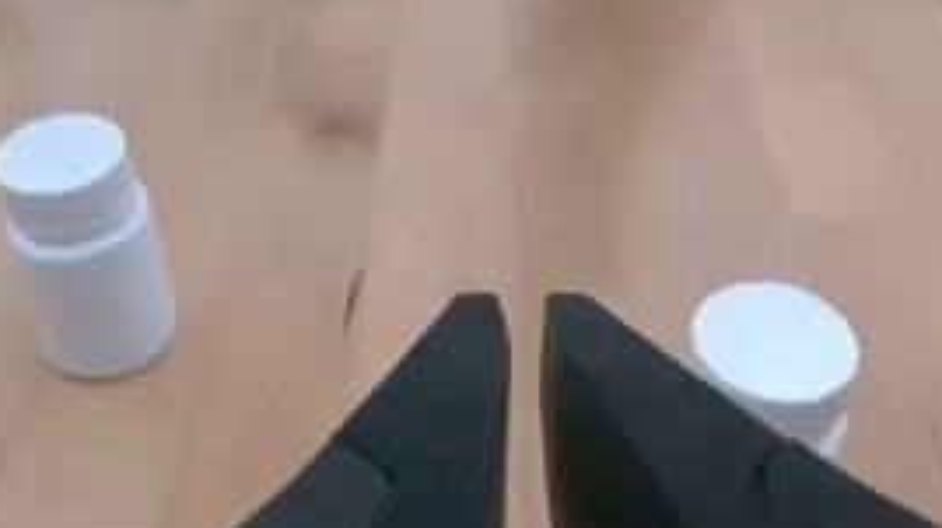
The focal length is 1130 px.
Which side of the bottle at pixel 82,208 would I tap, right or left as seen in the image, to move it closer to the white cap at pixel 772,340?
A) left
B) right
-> A
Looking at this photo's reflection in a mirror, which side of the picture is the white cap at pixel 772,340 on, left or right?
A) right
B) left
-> B
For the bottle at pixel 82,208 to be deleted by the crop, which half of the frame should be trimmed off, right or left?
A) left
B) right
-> A
